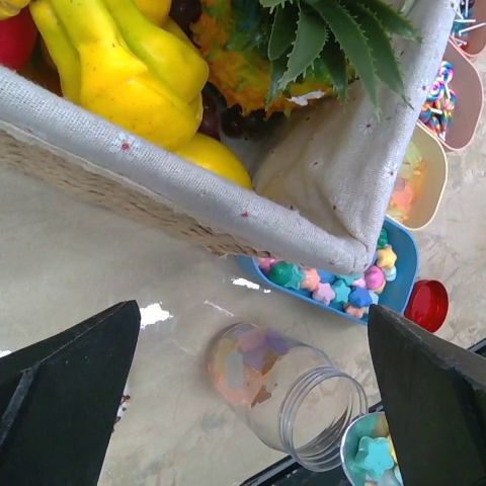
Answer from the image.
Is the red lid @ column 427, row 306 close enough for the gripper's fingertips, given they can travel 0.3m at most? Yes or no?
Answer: no
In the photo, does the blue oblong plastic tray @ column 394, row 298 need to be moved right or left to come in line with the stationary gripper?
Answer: left
